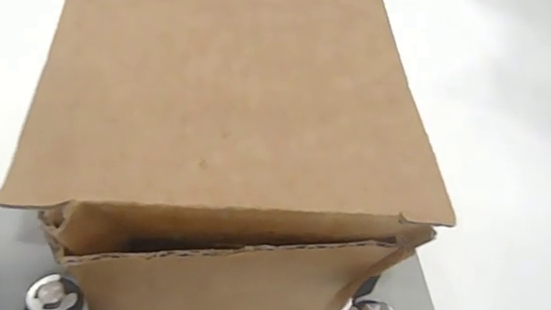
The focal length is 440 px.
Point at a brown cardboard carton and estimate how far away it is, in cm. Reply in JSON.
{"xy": [225, 154], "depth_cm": 8.5}
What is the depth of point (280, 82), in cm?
9.6
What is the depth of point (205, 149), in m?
0.086
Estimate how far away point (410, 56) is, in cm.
23.3
